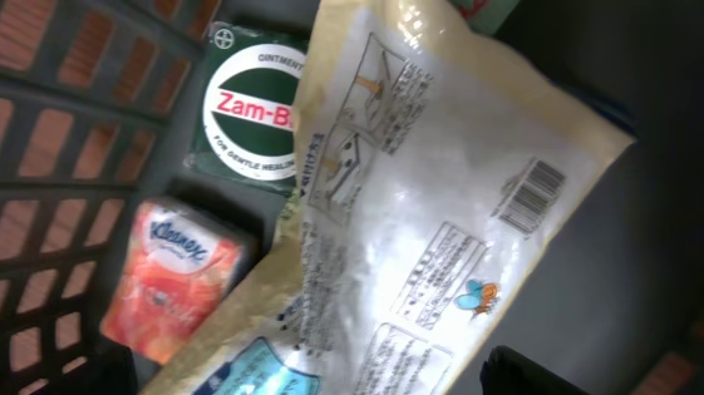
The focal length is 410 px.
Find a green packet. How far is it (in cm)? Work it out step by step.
Position in the image: (242, 151)
Edge pixels: (239, 180), (264, 32)
Span in pixels = √((264 - 239)² + (180 - 32)²) = 150 px
Real span ≈ 6.2 cm
Distance from the camera = focal length × real span / span in pixels = 410 × 6.2 / 150 = 16.9 cm
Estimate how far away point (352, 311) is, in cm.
13.8
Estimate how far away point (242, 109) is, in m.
0.17
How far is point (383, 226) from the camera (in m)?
0.14
